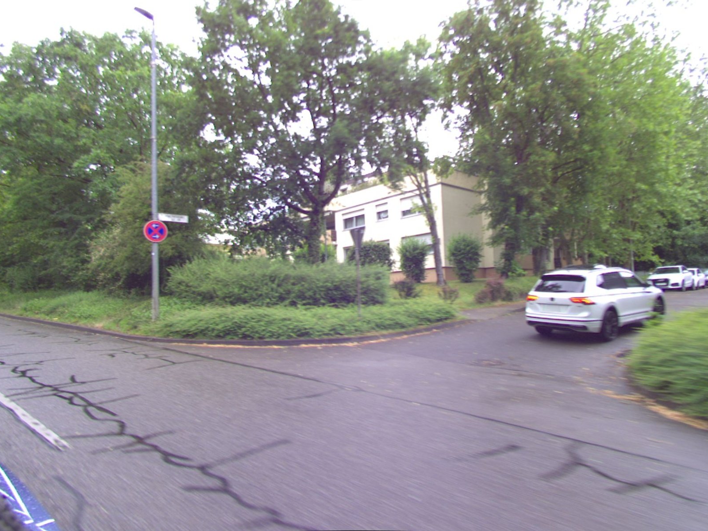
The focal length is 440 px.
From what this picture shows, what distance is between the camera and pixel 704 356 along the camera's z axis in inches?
210

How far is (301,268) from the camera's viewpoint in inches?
519

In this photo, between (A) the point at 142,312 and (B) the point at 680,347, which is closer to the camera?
(B) the point at 680,347

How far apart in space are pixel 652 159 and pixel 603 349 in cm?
2072

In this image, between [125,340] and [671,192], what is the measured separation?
29575 millimetres

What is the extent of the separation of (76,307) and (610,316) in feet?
59.4

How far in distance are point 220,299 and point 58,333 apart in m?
5.09

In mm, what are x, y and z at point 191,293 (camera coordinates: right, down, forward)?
(-4982, 845, 13640)

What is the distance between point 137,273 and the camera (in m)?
18.6

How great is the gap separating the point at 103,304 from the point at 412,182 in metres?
21.2

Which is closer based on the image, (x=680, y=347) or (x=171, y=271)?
(x=680, y=347)

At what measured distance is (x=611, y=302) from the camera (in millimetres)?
10122

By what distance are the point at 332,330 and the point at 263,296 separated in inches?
99.7

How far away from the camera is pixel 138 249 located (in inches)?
638

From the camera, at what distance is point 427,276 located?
2440 cm

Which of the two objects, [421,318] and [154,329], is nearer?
[154,329]

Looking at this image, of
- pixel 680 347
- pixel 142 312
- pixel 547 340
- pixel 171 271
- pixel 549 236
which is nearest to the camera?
pixel 680 347

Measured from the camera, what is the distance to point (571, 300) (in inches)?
382

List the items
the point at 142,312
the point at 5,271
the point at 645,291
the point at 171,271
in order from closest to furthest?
the point at 645,291
the point at 142,312
the point at 171,271
the point at 5,271

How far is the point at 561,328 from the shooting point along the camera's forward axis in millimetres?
9669

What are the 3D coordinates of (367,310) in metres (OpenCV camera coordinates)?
(0.40, 1.30, 13.07)

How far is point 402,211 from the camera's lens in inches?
1294

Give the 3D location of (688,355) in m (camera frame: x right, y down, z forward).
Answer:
(4.23, 1.10, 5.53)
